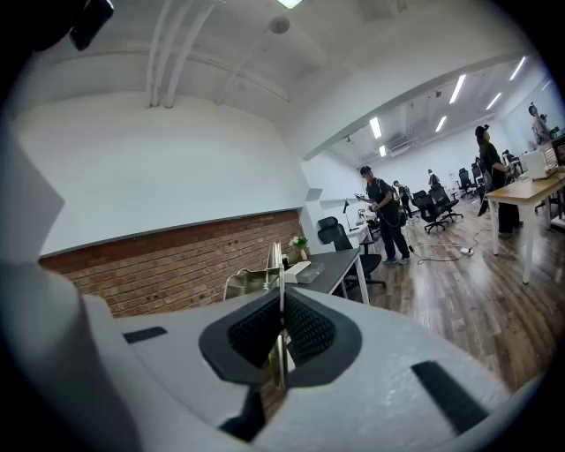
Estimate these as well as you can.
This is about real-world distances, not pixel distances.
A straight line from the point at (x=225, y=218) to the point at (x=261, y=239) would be 0.49 m long.
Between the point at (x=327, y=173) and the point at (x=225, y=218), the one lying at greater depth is the point at (x=327, y=173).
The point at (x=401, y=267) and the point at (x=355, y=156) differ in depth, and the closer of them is the point at (x=401, y=267).
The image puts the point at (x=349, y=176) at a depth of 4.18 m.
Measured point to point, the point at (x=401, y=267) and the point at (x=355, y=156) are 4.36 m apart.
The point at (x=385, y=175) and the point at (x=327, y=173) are 3.41 m apart.
